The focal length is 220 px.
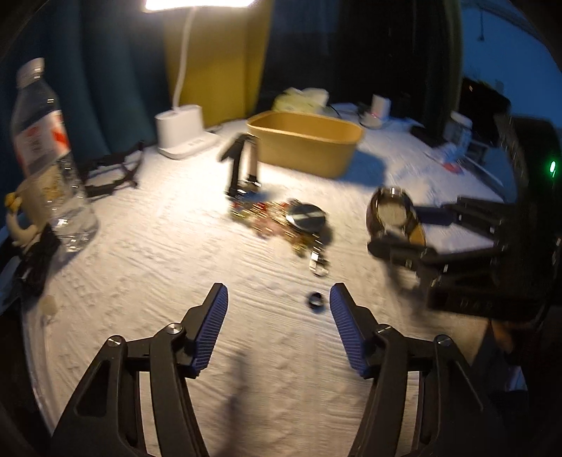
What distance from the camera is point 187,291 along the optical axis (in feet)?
0.51

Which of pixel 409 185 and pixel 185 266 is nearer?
pixel 185 266

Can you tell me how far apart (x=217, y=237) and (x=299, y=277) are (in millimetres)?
86

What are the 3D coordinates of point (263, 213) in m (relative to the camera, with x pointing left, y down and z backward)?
(0.015, -0.015, -0.211)

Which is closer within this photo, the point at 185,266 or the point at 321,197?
the point at 185,266

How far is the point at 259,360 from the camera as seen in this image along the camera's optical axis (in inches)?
4.75

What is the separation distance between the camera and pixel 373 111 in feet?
1.57

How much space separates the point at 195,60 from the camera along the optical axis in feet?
1.02

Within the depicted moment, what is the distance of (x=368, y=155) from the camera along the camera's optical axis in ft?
1.14

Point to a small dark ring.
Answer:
(315, 300)

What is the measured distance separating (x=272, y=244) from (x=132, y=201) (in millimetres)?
198

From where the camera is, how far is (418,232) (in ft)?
0.54

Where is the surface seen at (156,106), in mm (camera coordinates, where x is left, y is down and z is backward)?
(257, -258, -348)

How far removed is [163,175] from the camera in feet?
0.94

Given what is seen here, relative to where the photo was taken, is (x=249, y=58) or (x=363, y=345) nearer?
(x=363, y=345)

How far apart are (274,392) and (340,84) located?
84.5 centimetres

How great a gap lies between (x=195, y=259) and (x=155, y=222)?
78 millimetres

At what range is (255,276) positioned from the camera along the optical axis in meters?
0.17
